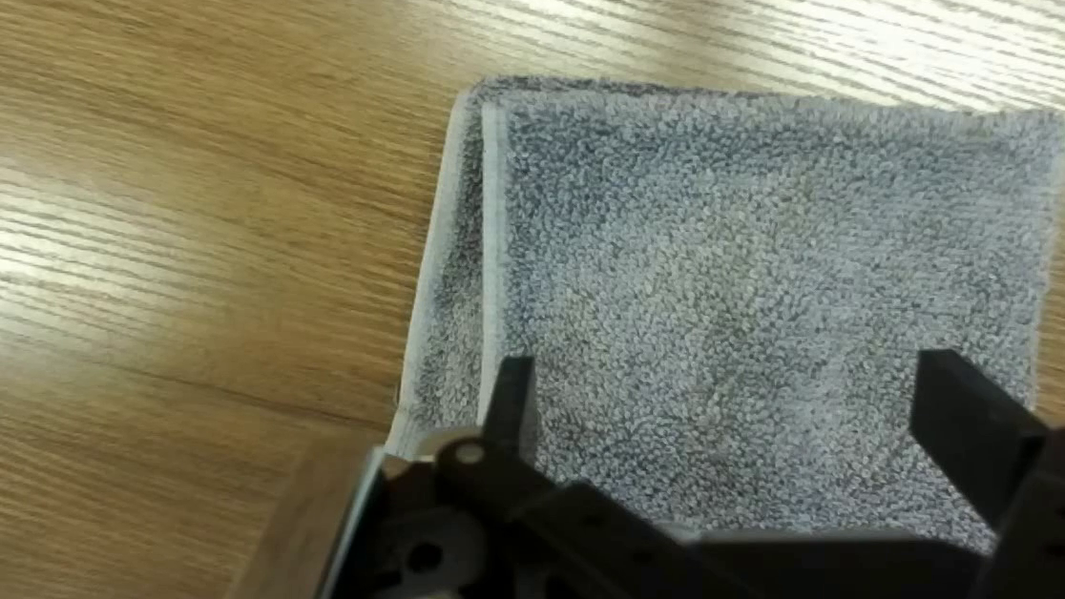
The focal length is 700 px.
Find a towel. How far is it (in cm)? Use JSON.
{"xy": [736, 242], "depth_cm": 22.5}
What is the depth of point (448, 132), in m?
0.226
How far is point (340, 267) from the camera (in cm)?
23.8
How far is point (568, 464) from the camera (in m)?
0.233
